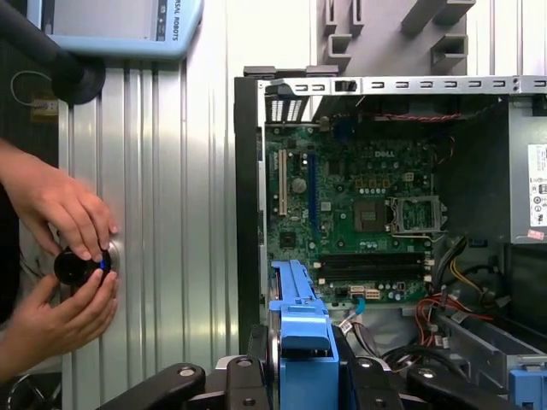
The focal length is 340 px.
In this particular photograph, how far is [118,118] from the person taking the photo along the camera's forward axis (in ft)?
1.542

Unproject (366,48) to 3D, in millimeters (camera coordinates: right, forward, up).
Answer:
(128, 465, 224)

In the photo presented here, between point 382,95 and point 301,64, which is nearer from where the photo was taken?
point 382,95

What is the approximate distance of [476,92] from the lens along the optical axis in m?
0.300

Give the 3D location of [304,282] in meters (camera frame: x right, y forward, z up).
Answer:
(0.017, 0.190, -0.041)

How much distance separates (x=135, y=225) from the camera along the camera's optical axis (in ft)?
1.549

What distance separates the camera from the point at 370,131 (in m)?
0.389

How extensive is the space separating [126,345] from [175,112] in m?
0.336

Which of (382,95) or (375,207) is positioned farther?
(375,207)

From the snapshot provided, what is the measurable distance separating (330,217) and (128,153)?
0.293 metres

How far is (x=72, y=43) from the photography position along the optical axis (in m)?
0.429

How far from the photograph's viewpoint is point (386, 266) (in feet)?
1.473

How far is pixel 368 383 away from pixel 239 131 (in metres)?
0.239

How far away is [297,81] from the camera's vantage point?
0.978 feet

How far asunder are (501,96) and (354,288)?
271 mm

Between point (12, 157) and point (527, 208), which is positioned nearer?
point (527, 208)

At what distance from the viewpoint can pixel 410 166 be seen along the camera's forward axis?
0.452 m

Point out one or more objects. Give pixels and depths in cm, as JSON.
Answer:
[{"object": "ribbed bench", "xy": [188, 171], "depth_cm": 47.1}, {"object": "small dark knob", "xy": [79, 266], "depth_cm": 42.2}]
